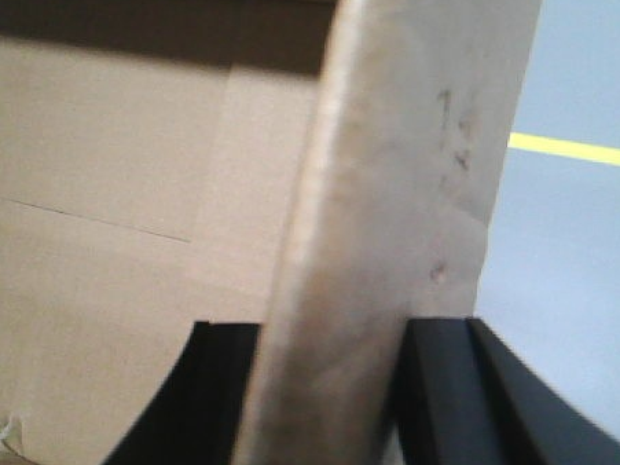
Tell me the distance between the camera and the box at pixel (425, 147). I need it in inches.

Approx. 4.5 inches.

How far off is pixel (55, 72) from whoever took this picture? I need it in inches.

Approx. 15.2 inches.

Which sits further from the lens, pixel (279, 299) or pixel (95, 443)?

Pixel (95, 443).

